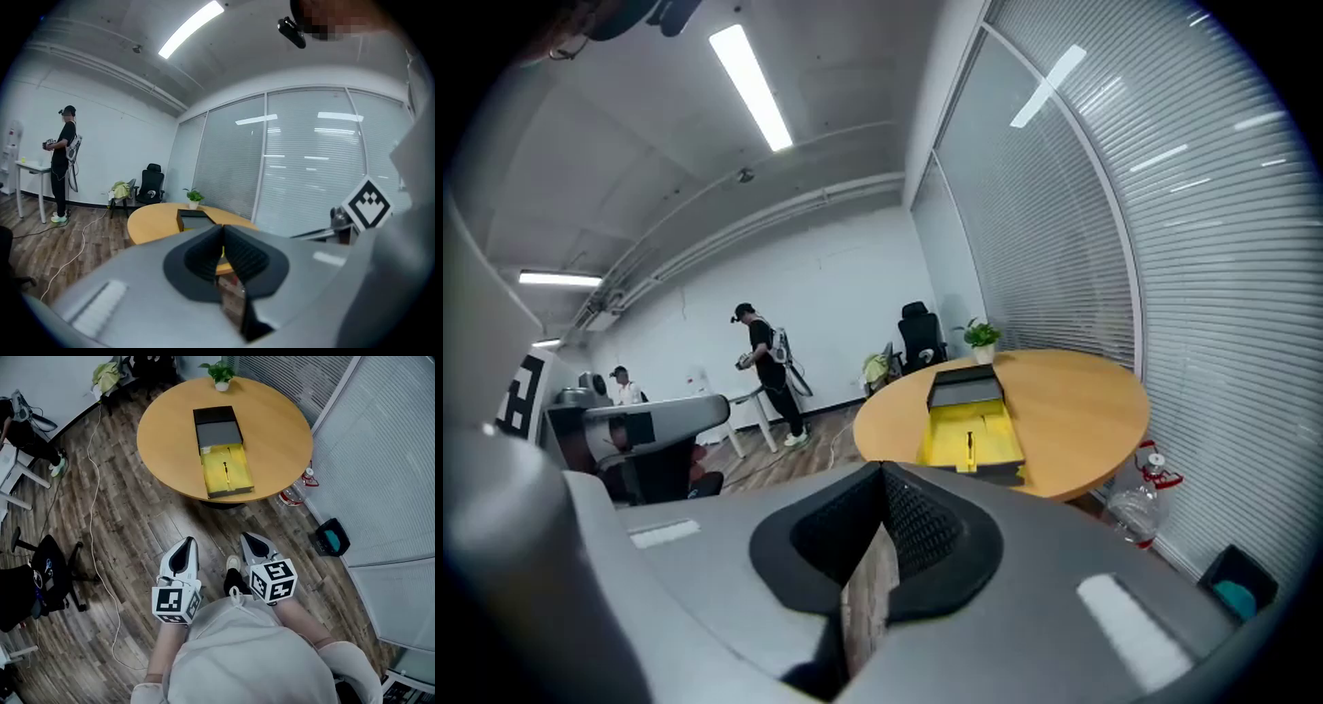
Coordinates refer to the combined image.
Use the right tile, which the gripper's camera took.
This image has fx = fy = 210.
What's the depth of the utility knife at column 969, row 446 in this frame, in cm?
40.8 cm
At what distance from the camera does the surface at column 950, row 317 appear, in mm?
2227 mm
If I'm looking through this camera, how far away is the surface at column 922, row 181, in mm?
1723 mm
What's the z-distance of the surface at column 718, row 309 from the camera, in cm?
258.4 cm
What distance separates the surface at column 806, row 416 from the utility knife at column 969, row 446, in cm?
282.6 cm
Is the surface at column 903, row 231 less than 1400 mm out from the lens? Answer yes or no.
No
